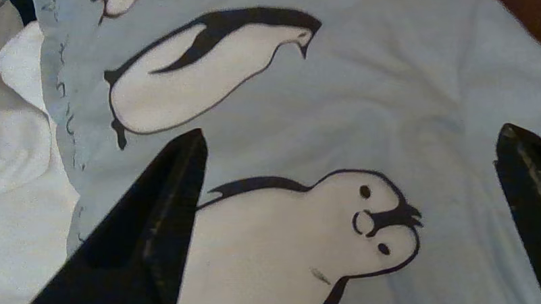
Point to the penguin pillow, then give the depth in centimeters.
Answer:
(372, 77), 21.2 centimeters

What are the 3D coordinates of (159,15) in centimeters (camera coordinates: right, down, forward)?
(-6.9, -8.6, 28.3)

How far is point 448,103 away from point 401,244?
7.5cm

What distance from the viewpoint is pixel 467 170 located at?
18.3 cm

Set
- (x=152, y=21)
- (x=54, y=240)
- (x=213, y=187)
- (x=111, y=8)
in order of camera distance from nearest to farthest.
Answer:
(x=213, y=187)
(x=152, y=21)
(x=111, y=8)
(x=54, y=240)

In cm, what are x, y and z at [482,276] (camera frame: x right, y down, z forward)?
(8.4, 5.0, 16.4)

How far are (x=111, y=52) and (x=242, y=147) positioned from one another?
13.3cm

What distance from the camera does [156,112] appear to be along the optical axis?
23.4cm

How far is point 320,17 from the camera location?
24.2 centimetres

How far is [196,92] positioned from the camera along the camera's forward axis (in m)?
0.231

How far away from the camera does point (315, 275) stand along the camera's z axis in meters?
0.169

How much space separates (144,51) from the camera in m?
0.266

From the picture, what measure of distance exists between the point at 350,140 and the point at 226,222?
6.5 centimetres

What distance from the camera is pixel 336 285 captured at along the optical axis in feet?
0.548

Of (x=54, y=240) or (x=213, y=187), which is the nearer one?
(x=213, y=187)

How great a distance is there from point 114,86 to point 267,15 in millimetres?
97

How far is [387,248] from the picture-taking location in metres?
0.172

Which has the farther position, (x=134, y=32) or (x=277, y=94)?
(x=134, y=32)
